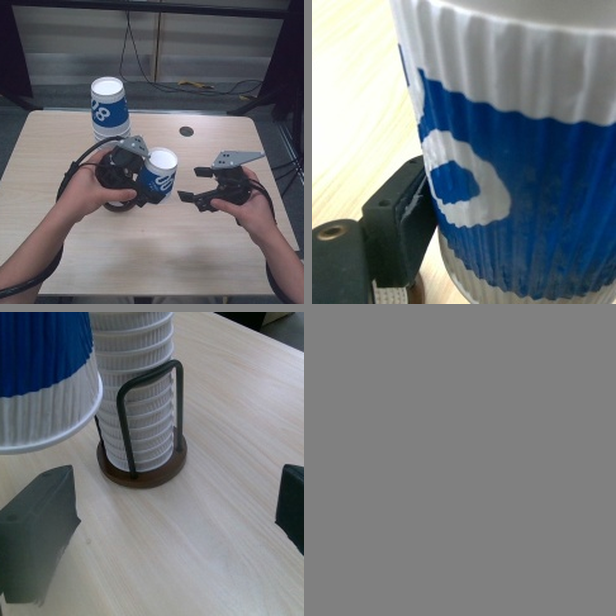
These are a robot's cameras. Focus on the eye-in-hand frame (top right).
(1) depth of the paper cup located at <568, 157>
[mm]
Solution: 43mm, roughly.
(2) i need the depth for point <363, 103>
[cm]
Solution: I'd estimate 37.1cm.
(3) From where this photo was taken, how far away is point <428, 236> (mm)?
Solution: Its depth is about 85mm.
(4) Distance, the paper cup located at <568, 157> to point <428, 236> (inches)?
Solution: About 2.2in.
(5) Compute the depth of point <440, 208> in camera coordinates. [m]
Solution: Somewhere near 0.071m.
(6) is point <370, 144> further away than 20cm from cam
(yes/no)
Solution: Yes.
